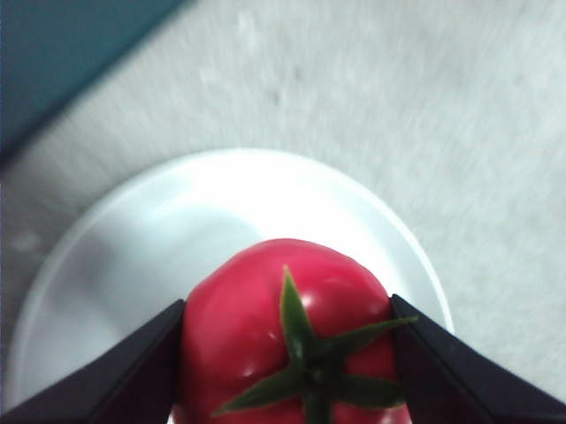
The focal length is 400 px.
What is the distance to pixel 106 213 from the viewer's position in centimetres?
18.3

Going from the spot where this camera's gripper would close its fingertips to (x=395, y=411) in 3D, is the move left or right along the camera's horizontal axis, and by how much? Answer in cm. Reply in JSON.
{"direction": "right", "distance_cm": 2.6}

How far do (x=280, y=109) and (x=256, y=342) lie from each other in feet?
0.532

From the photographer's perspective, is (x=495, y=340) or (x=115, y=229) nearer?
(x=115, y=229)

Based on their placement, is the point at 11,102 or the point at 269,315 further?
the point at 11,102

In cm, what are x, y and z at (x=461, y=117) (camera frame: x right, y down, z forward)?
(11.4, -6.3, 26.8)

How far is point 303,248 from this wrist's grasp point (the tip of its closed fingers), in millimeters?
19

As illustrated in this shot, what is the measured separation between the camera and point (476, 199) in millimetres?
249

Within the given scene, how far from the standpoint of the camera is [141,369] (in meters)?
0.088

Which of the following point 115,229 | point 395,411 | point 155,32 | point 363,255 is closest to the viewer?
point 395,411

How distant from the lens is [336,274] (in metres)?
0.120

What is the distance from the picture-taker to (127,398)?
0.083m

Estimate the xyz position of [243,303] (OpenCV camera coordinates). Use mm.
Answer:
(-13, 26, 113)

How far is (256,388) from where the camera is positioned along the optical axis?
96 mm

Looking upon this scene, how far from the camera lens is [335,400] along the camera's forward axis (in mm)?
105

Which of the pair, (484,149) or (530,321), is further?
(484,149)

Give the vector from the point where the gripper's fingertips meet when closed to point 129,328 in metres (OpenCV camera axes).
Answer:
(-0.072, 0.022, 0.056)

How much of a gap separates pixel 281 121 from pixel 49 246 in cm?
13.6

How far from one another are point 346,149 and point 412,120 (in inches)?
2.10

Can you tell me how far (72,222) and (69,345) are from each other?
0.057 metres

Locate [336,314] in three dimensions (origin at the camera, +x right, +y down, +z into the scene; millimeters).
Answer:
(13, 29, 113)

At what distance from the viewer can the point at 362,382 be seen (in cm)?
10.8

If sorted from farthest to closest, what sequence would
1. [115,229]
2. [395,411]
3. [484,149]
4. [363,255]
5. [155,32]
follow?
[484,149] > [155,32] > [363,255] > [115,229] > [395,411]

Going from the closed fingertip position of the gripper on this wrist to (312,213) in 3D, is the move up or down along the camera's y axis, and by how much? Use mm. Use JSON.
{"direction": "up", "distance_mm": 29}

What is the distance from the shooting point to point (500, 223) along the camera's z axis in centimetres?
24.8

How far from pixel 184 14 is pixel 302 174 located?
0.416 feet

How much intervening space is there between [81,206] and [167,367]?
0.123 m
